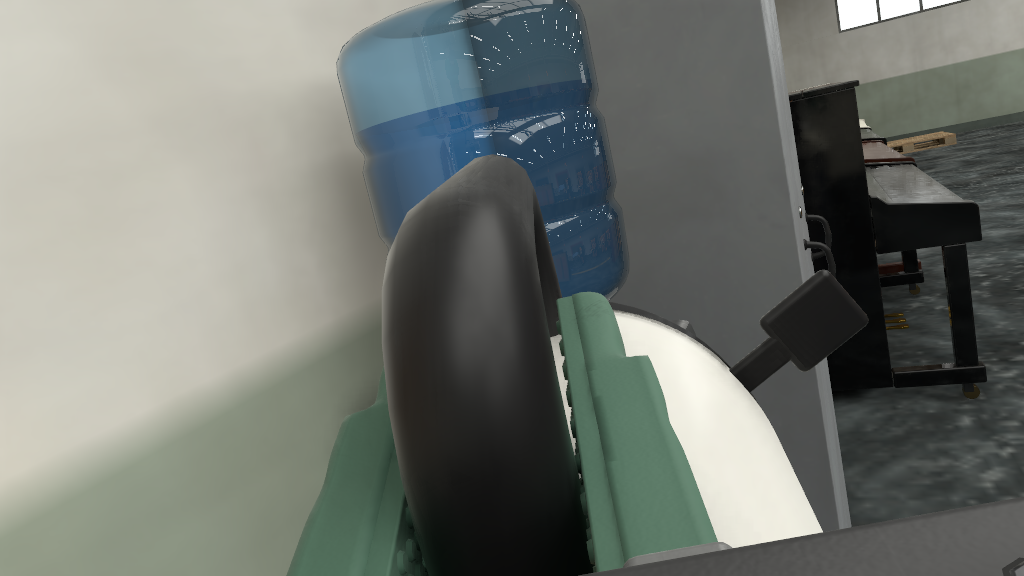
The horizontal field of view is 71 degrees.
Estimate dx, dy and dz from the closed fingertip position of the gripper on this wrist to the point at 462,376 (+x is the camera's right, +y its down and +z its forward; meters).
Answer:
(-0.005, -0.002, -0.063)

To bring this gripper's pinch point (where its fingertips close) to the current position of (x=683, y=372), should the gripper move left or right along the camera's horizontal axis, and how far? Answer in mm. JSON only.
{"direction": "right", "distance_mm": 54}

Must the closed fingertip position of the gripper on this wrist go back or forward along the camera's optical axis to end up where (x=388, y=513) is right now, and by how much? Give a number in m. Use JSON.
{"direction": "back", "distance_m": 0.055}

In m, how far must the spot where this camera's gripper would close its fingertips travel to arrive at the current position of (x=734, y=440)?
0.07

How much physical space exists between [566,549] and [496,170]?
0.09m

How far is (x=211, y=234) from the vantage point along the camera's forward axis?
639 millimetres

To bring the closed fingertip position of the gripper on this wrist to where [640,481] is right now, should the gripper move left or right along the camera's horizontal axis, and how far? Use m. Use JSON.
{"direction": "right", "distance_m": 0.017}

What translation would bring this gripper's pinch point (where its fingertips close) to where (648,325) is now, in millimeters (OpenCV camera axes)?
(49, 0, 99)

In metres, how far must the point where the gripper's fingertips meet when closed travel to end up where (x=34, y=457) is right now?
0.47

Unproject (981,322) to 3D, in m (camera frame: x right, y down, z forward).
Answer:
(2.179, 0.160, 3.306)

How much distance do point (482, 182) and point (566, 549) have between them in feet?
0.21

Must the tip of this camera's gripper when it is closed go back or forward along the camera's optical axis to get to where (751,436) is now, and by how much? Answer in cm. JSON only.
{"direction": "forward", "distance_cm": 4.8}

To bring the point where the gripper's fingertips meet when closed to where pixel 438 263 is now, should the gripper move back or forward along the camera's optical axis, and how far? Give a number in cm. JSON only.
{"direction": "back", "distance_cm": 5.5}

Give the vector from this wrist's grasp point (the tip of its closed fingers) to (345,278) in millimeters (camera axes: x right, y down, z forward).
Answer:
(-187, -24, 652)

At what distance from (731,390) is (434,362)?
0.533ft

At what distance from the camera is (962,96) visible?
11.22 meters

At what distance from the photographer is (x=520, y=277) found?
3.91 inches

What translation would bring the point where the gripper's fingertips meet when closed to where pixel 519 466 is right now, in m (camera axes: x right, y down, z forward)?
(0.002, 0.009, -0.064)

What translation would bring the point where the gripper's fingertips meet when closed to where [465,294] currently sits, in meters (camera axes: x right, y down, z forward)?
(-0.005, -0.013, -0.059)

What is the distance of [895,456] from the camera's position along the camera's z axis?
233.5cm
